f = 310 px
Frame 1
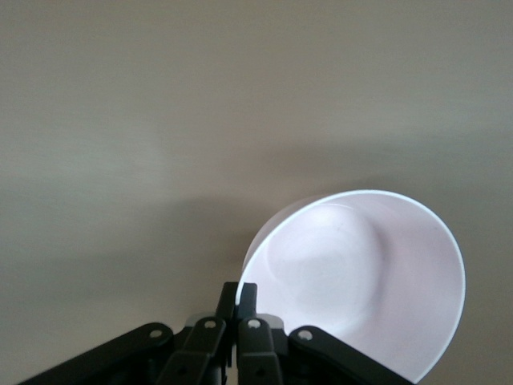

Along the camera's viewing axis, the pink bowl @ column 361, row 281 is 237 mm out.
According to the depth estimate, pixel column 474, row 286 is 318 mm from the camera.
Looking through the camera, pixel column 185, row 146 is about 283 mm away.
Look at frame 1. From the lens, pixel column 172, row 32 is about 272 mm away.
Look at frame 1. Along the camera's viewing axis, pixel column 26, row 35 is 263 mm out.
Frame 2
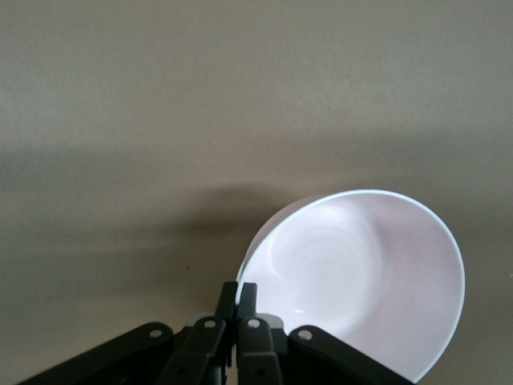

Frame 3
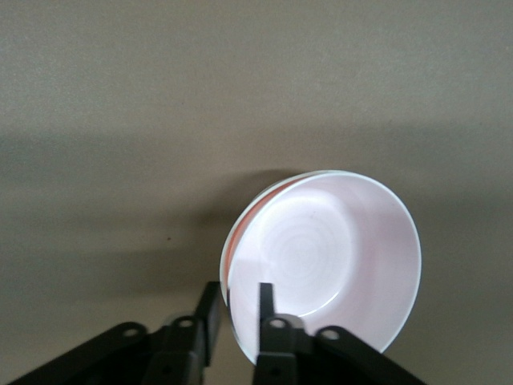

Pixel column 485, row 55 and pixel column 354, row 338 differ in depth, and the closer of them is pixel column 354, row 338.
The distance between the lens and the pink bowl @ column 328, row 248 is 214 mm.
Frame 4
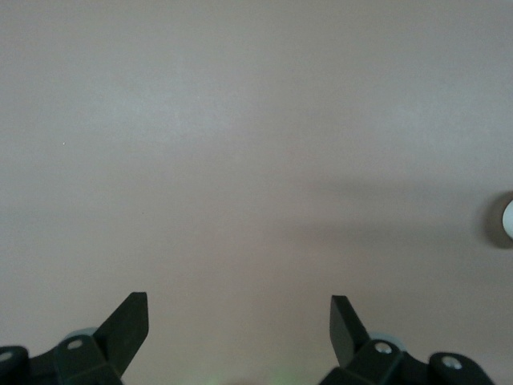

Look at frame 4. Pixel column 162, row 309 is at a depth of 670 mm.
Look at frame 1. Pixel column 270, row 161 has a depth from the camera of 290 mm.
